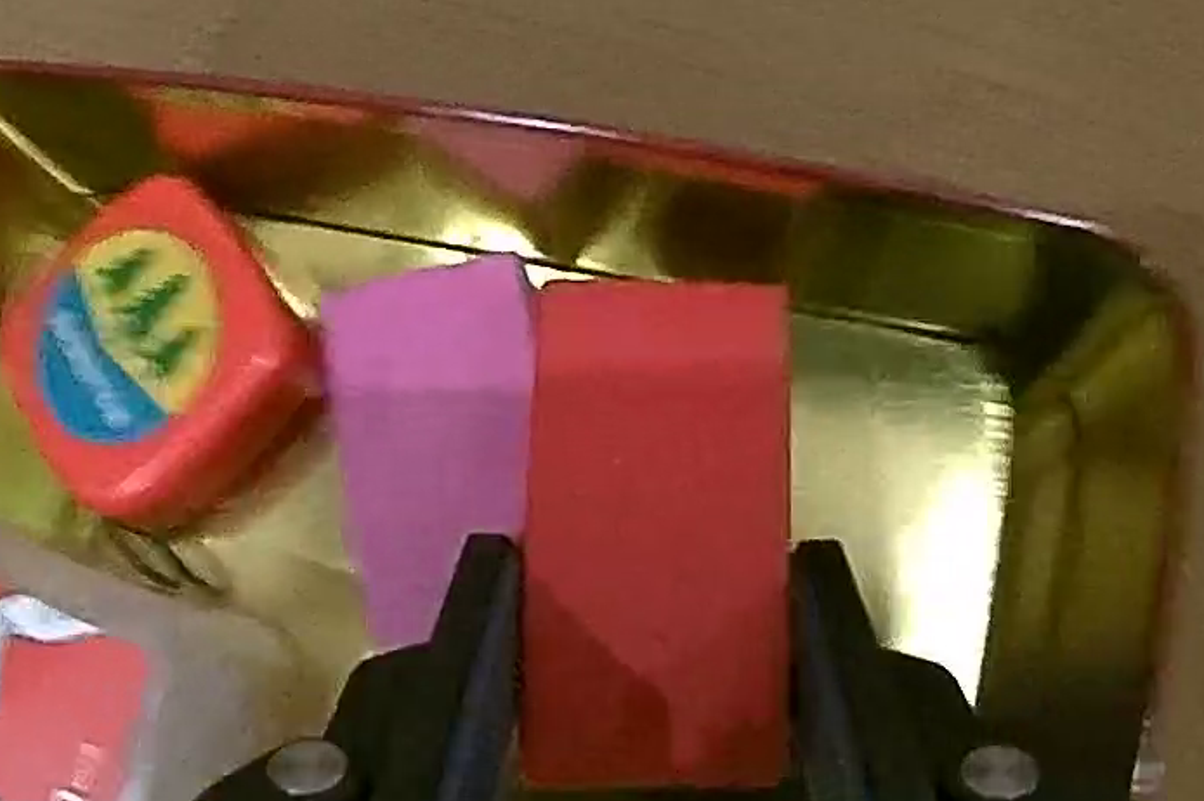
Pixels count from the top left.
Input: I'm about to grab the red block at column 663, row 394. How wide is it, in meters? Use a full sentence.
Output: Edge to edge, the red block at column 663, row 394 spans 0.029 m.
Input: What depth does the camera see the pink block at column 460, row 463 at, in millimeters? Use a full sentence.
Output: From the viewpoint of this photo, the pink block at column 460, row 463 is 134 mm away.
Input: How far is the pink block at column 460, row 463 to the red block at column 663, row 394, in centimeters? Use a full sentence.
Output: Measured in 3D, the distance from the pink block at column 460, row 463 to the red block at column 663, row 394 is 2.9 cm.
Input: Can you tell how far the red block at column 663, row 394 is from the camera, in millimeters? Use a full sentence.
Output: The distance from the camera to the red block at column 663, row 394 is 124 mm.
